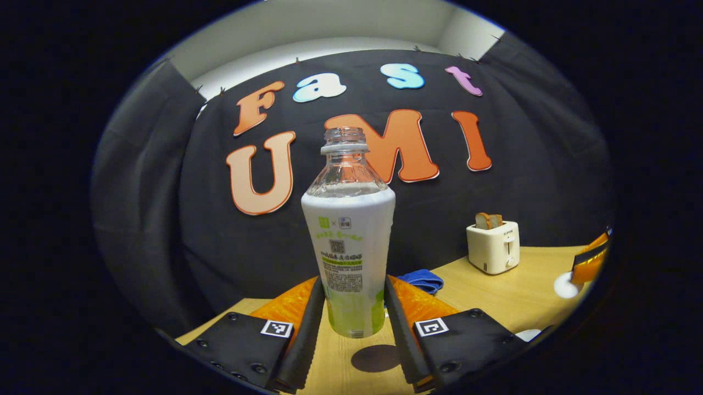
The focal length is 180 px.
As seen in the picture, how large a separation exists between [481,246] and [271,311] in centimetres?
59.3

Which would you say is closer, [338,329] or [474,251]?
[338,329]

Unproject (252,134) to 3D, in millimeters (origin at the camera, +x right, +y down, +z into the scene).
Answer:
(-408, -310, 601)

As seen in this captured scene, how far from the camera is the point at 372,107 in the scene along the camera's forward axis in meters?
0.585

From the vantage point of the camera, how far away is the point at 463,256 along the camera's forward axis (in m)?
0.582

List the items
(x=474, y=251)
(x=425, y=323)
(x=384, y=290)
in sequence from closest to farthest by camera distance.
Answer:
(x=425, y=323) → (x=384, y=290) → (x=474, y=251)

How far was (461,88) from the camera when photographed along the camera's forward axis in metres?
0.585

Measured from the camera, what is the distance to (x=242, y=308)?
432 millimetres

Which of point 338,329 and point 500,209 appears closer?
point 338,329

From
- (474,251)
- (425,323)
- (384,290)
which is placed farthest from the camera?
(474,251)

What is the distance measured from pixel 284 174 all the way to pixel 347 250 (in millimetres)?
522

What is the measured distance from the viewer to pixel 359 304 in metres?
0.109

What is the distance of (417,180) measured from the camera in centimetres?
54.1

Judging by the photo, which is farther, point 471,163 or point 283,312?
point 471,163

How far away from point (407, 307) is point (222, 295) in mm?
828

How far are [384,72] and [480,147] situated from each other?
1.970 feet

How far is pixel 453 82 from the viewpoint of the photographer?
23.12 inches

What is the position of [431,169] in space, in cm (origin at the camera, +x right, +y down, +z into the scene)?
(27.7, -11.8, 54.5)

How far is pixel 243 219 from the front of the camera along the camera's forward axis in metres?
0.533

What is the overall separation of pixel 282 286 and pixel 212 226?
381mm

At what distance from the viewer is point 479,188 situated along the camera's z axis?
55.9 cm

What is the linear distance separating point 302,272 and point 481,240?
1.973 ft

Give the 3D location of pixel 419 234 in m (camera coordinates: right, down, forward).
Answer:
(0.230, 0.129, 0.540)
